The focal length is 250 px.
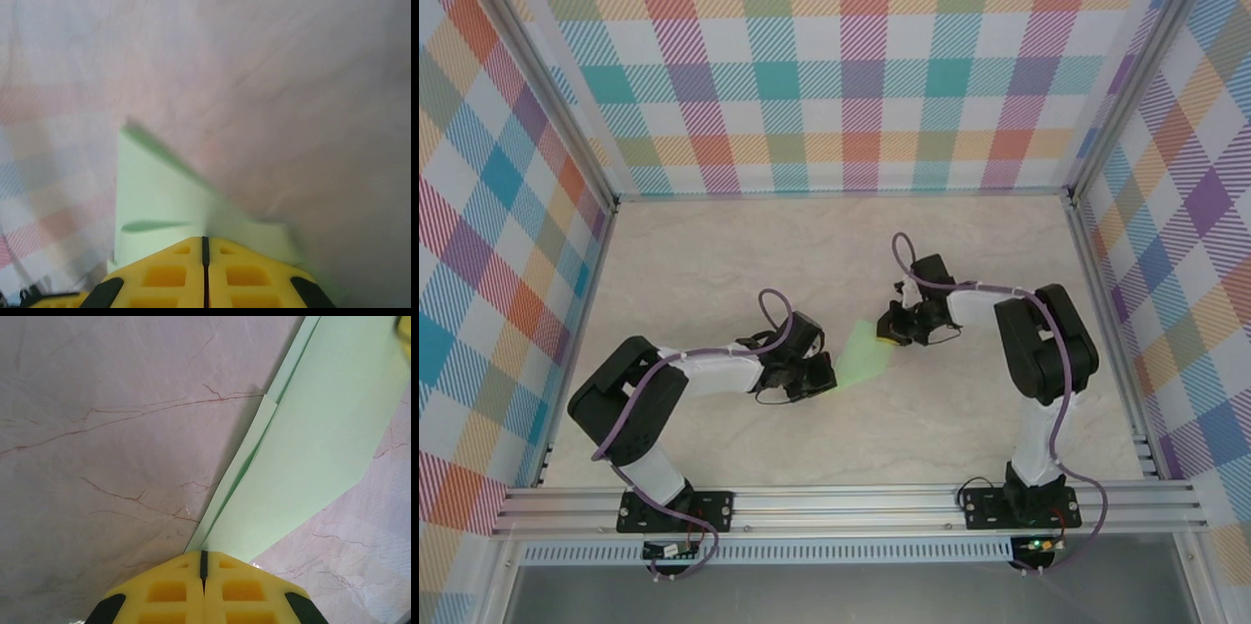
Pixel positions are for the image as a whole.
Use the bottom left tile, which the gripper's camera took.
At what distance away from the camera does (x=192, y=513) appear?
8.5 centimetres

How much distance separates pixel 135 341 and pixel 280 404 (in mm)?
55

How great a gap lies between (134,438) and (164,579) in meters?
0.040

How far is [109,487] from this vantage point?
0.067 m

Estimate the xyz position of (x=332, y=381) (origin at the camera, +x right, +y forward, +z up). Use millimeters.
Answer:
(54, 104, 37)

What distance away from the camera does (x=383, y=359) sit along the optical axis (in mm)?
120

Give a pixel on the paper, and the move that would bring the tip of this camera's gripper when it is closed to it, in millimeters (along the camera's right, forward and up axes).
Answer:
(321, 438), offset (53, 19, 50)

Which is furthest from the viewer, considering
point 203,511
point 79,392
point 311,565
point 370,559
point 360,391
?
point 370,559

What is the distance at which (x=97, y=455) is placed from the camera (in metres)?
0.063

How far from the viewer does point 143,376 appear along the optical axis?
6.4 cm

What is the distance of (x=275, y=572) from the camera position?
0.410ft

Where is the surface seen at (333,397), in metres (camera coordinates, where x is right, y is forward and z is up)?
(0.057, 0.108, 0.032)

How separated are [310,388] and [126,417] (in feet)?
0.239

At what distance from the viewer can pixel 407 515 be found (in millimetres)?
210

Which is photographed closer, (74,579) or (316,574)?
(74,579)

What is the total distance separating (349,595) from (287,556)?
0.112 meters

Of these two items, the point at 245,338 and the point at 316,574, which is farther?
the point at 316,574

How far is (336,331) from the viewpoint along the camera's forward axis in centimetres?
9.6
